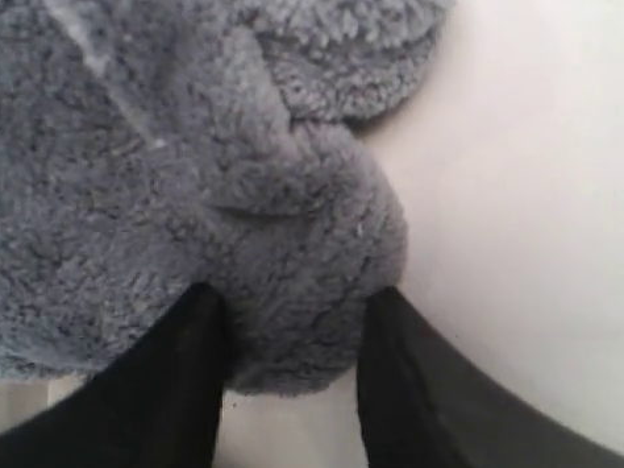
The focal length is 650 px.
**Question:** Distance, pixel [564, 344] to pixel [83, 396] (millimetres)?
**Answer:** about 75 mm

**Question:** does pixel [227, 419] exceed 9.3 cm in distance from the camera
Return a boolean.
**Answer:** true

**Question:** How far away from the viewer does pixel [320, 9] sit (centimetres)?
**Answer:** about 8.2 cm

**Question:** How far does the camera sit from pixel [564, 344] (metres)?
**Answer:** about 0.109 m

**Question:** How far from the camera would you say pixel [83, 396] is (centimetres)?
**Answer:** about 7.8 cm

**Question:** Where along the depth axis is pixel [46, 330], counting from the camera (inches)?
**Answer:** about 4.5 in

